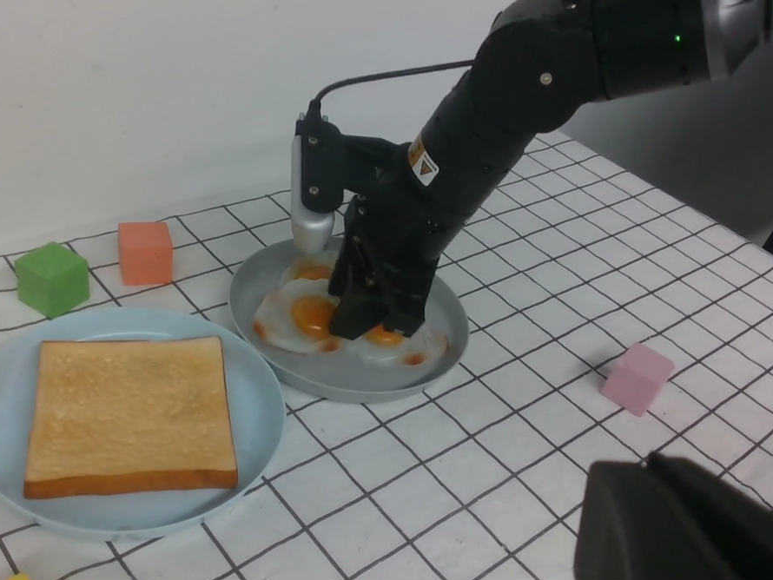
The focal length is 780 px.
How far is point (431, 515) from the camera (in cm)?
49.9
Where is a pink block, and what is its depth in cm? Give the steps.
Pixel: (645, 367)
Endpoints: (620, 406), (654, 351)
Span in the image = sqrt((654 - 620)^2 + (406 - 351)^2) = 65 px
Actual span ≈ 5.3 cm
Depth = focal length * actual span / span in the image = 780 * 5.3 / 65 = 63.6 cm
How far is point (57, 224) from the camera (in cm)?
64.9
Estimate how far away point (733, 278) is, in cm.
83.8
